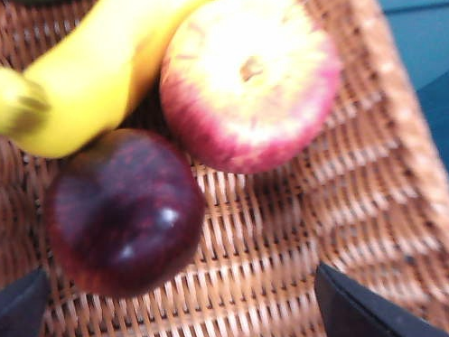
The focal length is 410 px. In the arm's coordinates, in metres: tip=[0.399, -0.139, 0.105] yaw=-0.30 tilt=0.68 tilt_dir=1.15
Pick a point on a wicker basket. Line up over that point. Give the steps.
Wicker basket: at (275, 261)
Where the gripper would land: (170, 290)
Offset right in the picture ≈ 0.051 m
Offset up in the picture ≈ 0.014 m
Picture right, in the arm's axes = (cos(yaw), sin(yaw)) = (cos(-0.30), sin(-0.30)) = (0.955, -0.296)
Picture up, in the arm's axes = (-sin(yaw), cos(yaw)) = (0.296, 0.955)
Move = offset right × picture right + offset up × picture up = 0.051 × (0.955, -0.296) + 0.014 × (0.296, 0.955) = (0.053, -0.002) m
Target = tip + move = (0.399, -0.139) + (0.053, -0.002) = (0.452, -0.141) m
Length of the move = √(0.053² + (-0.002)²) = 0.053 m
Lined up to begin with (within 0.02 m)? 0.053 ≥ 0.02, so no
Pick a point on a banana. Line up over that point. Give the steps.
Banana: at (90, 65)
Where the gripper would land: (170, 290)
Offset right in the picture ≈ -0.033 m
Offset up in the picture ≈ 0.076 m
Picture right, in the arm's axes = (cos(yaw), sin(yaw)) = (cos(-0.30), sin(-0.30)) = (0.955, -0.296)
Picture up, in the arm's axes = (-sin(yaw), cos(yaw)) = (0.296, 0.955)
Move = offset right × picture right + offset up × picture up = -0.033 × (0.955, -0.296) + 0.076 × (0.296, 0.955) = (-0.009, 0.082) m
Target = tip + move = (0.399, -0.139) + (-0.009, 0.082) = (0.390, -0.057) m
Length of the move = √((-0.009)² + 0.082²) = 0.082 m
Lined up to begin with (within 0.02 m)? 0.082 ≥ 0.02, so no
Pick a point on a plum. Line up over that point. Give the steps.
Plum: at (124, 210)
Where the gripper would land: (170, 290)
Offset right in the picture ≈ -0.019 m
Offset up in the picture ≈ 0.021 m
Picture right, in the arm's axes = (cos(yaw), sin(yaw)) = (cos(-0.30), sin(-0.30)) = (0.955, -0.296)
Picture up, in the arm's axes = (-sin(yaw), cos(yaw)) = (0.296, 0.955)
Move = offset right × picture right + offset up × picture up = -0.019 × (0.955, -0.296) + 0.021 × (0.296, 0.955) = (-0.012, 0.026) m
Target = tip + move = (0.399, -0.139) + (-0.012, 0.026) = (0.387, -0.113) m
Length of the move = √((-0.012)² + 0.026²) = 0.029 m
Lined up to begin with (within 0.02 m)? 0.029 ≥ 0.02, so no
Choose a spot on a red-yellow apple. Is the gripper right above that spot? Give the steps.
Red-yellow apple: at (248, 74)
Where the gripper would land: (170, 290)
Offset right in the picture ≈ 0.024 m
Offset up in the picture ≈ 0.071 m
Picture right, in the arm's axes = (cos(yaw), sin(yaw)) = (cos(-0.30), sin(-0.30)) = (0.955, -0.296)
Picture up, in the arm's axes = (-sin(yaw), cos(yaw)) = (0.296, 0.955)
Move = offset right × picture right + offset up × picture up = 0.024 × (0.955, -0.296) + 0.071 × (0.296, 0.955) = (0.044, 0.061) m
Target = tip + move = (0.399, -0.139) + (0.044, 0.061) = (0.443, -0.078) m
Length of the move = √(0.044² + 0.061²) = 0.075 m
Lined up (within 0.02 m)? 0.075 ≥ 0.02, so no
